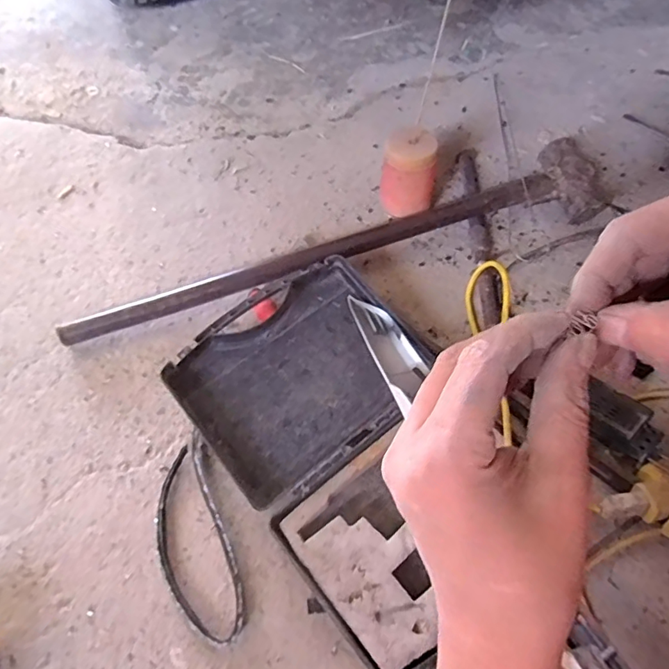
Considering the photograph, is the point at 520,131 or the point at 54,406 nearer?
the point at 54,406

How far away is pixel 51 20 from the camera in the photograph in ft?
4.03

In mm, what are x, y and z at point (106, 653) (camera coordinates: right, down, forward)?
(-249, 348, 551)

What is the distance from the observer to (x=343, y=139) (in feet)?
3.20

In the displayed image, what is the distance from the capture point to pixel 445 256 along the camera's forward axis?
81.6 cm

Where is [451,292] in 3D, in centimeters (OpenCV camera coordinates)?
(18.2, -6.5, 78.7)

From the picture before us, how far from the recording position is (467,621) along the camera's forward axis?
187 millimetres

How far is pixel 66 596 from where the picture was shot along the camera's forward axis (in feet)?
1.90

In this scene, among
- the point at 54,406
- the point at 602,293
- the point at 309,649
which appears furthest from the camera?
the point at 54,406

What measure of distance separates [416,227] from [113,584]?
64.0 cm

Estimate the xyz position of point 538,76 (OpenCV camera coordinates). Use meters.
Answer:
(0.419, -0.530, 1.038)

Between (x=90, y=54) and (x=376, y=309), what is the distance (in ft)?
3.23

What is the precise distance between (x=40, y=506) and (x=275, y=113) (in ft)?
2.67

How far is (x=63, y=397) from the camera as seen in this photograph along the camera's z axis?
0.71 meters

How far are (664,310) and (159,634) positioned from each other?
0.59 metres

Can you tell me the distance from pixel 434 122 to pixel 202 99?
0.49 metres

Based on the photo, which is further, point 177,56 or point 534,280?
point 177,56

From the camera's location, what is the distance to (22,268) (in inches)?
32.89

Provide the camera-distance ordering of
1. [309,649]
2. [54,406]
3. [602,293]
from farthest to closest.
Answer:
[54,406] → [309,649] → [602,293]

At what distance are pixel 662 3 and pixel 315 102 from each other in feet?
2.83

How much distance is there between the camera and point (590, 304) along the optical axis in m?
0.21

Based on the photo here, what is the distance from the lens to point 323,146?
3.180 feet

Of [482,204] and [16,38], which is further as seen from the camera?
[16,38]
